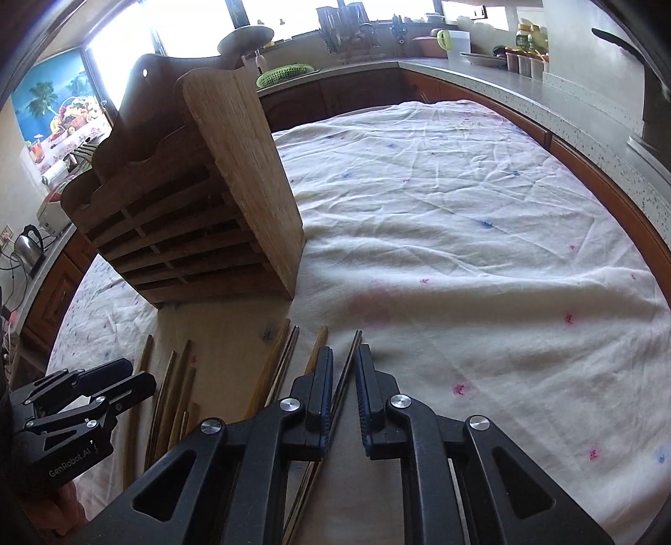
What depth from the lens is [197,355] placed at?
14.6 cm

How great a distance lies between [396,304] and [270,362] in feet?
0.248

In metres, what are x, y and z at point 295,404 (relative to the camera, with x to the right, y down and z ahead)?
(-0.014, 0.036, 0.074)

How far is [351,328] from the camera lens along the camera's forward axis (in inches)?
5.40

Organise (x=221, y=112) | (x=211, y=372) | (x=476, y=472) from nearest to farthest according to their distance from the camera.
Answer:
(x=476, y=472) < (x=221, y=112) < (x=211, y=372)

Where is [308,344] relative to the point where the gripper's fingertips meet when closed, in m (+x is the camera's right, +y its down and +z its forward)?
(-0.019, -0.006, 0.008)

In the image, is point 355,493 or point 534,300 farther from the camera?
point 534,300

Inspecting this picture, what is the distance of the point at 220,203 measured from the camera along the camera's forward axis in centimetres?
10.3

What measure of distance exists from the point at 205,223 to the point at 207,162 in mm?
35

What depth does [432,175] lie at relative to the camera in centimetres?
20.8

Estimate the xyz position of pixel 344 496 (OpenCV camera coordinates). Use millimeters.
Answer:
(2, 90, 85)

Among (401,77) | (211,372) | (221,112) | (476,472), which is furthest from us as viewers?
(401,77)

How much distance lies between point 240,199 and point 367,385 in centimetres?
9.4

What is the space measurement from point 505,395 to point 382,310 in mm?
79

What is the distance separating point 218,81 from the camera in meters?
0.076

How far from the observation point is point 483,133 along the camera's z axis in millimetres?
256

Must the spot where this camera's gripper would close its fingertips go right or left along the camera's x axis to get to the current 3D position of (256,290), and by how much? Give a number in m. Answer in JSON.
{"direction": "left", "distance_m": 0.054}

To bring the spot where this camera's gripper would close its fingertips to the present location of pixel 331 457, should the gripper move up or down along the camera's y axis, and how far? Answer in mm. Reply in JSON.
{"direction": "down", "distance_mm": 39}

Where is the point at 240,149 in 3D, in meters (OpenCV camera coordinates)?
(-0.047, -0.065, 0.102)

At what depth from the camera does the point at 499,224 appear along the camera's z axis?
0.156 meters

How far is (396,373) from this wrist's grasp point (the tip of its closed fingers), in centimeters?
2.9

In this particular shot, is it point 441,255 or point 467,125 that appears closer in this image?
point 441,255

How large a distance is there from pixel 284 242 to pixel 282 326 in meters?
0.049

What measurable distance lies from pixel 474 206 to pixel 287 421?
0.188 metres

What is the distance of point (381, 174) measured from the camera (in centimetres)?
22.5

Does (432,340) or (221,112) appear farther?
(432,340)

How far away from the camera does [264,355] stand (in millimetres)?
138
